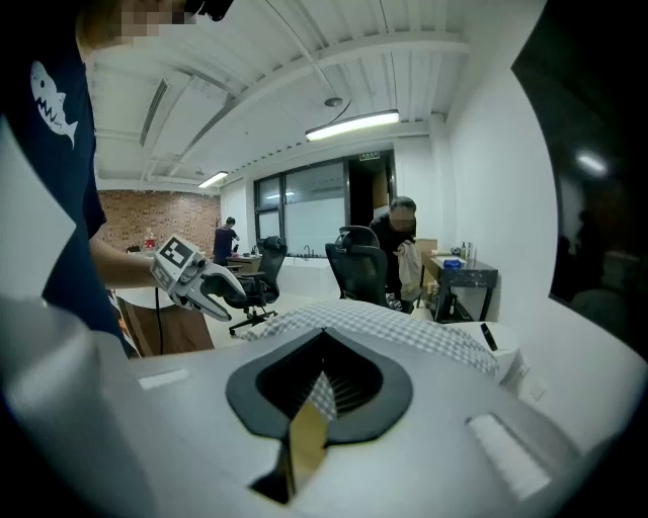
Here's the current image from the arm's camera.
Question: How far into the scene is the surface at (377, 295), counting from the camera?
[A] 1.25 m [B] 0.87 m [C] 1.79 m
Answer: B

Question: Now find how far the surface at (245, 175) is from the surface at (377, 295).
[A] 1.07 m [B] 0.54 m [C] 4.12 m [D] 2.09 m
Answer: C

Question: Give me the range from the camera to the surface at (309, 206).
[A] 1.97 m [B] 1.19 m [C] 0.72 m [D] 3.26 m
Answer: D

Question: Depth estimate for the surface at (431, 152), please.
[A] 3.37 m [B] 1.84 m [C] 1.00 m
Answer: B

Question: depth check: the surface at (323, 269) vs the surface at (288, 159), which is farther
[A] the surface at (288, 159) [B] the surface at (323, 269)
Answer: A

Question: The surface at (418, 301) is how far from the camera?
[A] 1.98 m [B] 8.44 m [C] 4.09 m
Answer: A

